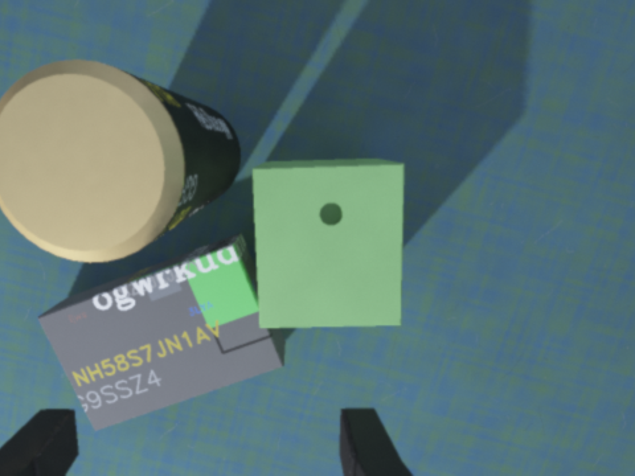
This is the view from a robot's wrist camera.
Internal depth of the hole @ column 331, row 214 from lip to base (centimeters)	0.6
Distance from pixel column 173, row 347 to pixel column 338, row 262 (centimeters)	10.3
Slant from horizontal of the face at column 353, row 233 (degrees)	0
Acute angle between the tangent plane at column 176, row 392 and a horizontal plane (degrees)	0
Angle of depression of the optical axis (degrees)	78
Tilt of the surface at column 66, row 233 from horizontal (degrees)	0
